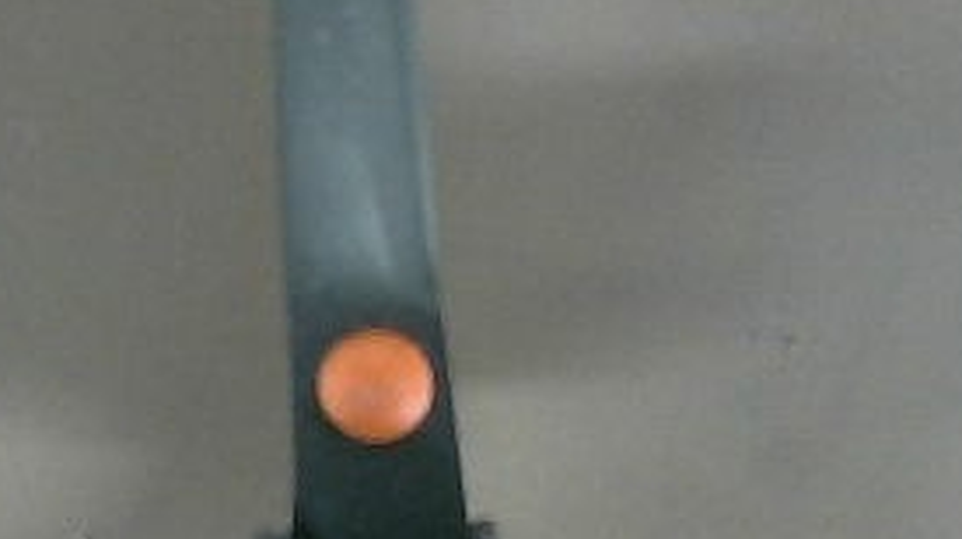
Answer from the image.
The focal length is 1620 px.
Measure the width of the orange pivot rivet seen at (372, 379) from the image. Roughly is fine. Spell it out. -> One centimetre.
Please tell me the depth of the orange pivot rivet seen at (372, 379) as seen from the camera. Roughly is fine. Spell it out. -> Fourteen centimetres.
